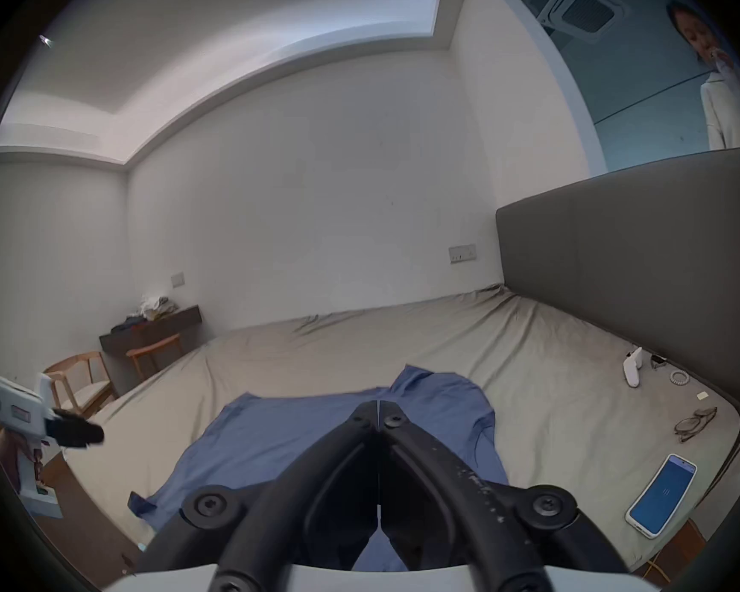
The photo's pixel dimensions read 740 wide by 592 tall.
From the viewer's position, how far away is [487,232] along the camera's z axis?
1.405 meters

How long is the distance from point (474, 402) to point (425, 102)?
175.5 centimetres

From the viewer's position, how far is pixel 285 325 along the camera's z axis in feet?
4.942

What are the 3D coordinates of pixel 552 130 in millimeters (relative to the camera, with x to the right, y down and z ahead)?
(730, -682, 639)

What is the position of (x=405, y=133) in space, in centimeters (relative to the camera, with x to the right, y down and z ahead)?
(22.0, -105.4, 134.0)

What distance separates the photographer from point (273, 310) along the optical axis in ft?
5.350

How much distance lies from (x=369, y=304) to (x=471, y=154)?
1210 mm

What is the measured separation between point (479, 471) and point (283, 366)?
30.67 inches

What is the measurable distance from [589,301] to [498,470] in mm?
717

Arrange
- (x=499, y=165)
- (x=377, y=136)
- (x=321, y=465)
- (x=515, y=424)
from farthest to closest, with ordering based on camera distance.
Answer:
(x=377, y=136) → (x=499, y=165) → (x=515, y=424) → (x=321, y=465)

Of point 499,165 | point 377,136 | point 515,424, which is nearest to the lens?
point 515,424

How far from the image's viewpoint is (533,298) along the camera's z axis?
1.055 metres

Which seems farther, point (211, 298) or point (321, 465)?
point (211, 298)

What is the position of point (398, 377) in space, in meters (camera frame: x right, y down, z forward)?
(0.077, 0.225, 0.640)

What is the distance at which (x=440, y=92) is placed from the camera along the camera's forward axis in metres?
1.246

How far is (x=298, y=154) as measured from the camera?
142.9 centimetres

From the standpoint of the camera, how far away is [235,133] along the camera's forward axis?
142.7cm

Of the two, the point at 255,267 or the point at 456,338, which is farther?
the point at 255,267

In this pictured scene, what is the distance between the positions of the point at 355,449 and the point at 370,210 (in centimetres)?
150.5

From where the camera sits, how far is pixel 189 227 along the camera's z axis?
1.585m

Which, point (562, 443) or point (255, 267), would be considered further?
point (255, 267)

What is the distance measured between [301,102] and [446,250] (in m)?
1.496

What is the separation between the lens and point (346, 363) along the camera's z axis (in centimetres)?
82.8
